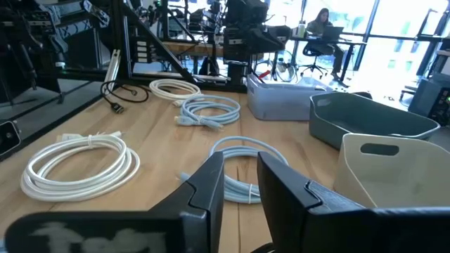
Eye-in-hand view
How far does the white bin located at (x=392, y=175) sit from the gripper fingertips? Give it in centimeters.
35.0
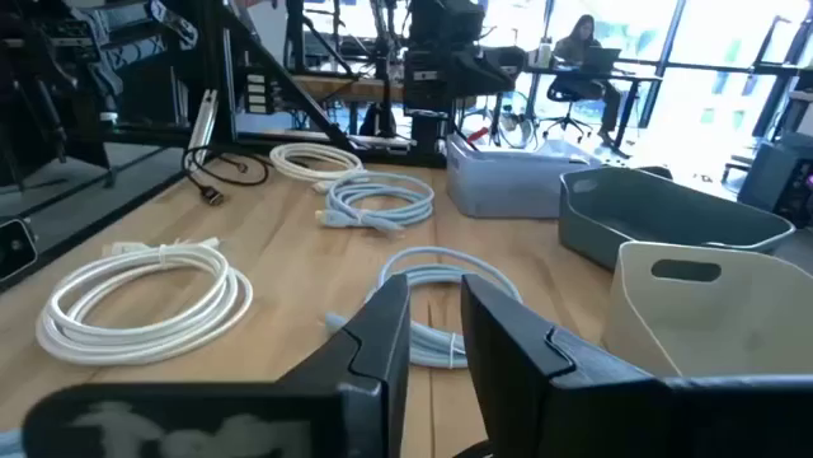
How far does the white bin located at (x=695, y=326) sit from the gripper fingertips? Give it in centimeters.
34.9
